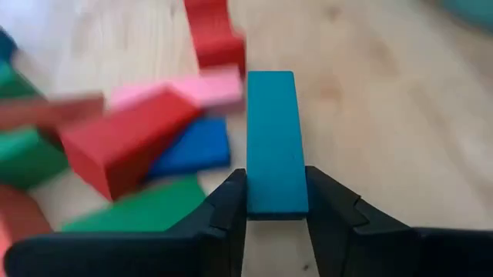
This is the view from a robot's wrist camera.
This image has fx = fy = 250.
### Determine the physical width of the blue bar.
0.02 m.

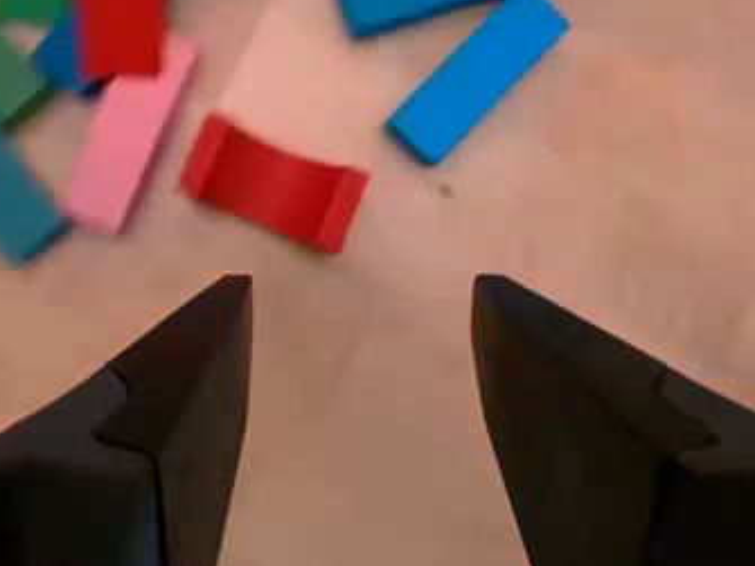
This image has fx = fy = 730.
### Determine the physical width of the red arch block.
0.03 m.

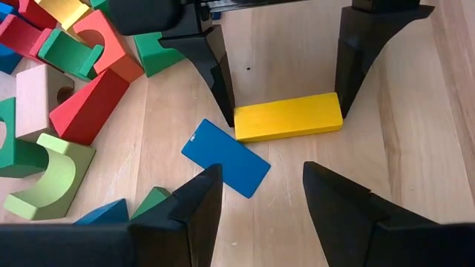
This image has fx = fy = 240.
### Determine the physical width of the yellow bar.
0.03 m.

